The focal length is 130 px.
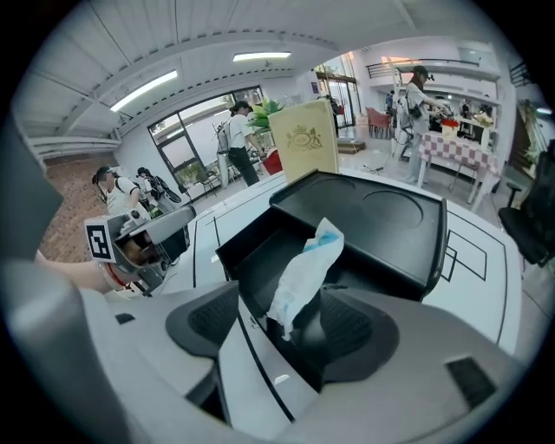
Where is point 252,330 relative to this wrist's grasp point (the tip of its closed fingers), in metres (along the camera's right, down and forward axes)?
(-0.027, 0.097, 0.035)

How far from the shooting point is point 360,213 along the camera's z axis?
15.1cm

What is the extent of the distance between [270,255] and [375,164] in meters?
2.94

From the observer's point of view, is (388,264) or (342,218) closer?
(388,264)

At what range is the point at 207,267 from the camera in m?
0.26

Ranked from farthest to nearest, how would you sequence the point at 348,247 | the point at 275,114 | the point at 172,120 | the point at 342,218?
1. the point at 172,120
2. the point at 275,114
3. the point at 342,218
4. the point at 348,247

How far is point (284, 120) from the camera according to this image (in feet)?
0.91

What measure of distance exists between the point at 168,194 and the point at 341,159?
14.082 ft

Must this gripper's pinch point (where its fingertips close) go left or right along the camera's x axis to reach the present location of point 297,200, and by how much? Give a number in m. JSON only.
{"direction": "right", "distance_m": 0.039}

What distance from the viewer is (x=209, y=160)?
3612mm

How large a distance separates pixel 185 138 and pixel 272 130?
4.39 m

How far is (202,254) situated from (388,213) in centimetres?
37.6

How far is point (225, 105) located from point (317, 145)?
4.49 metres

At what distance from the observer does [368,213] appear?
0.478 ft

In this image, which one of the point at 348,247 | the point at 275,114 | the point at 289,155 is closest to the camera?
the point at 348,247

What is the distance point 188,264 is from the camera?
0.28 meters

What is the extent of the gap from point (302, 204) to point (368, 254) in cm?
12.1

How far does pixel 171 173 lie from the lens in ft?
10.52

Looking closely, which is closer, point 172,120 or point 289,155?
point 289,155

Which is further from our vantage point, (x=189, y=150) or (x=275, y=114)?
(x=189, y=150)

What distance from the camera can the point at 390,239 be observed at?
0.355ft

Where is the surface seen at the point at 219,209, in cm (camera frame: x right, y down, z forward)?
(-22.0, -3.5, 46.9)

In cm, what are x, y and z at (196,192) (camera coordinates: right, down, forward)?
(-242.7, -79.6, 348.1)

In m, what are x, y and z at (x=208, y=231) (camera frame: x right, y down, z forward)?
(-0.211, 0.040, 0.369)

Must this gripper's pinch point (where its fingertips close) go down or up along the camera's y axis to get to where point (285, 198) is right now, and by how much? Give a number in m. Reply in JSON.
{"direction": "up", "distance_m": 0.090}

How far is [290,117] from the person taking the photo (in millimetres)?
266

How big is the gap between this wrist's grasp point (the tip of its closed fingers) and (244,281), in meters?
0.10
